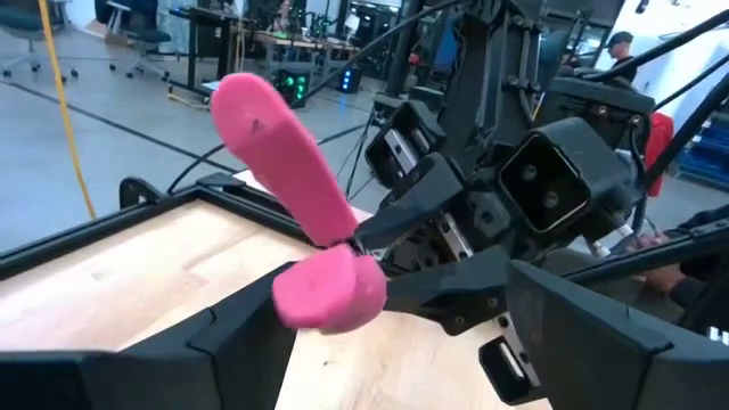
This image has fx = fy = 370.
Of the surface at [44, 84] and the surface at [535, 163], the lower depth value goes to the surface at [535, 163].
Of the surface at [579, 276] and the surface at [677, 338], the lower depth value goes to the surface at [677, 338].
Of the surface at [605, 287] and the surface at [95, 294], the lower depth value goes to the surface at [95, 294].
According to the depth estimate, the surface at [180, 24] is 4547 mm from the camera.
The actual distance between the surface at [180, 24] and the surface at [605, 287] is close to 5417 mm.
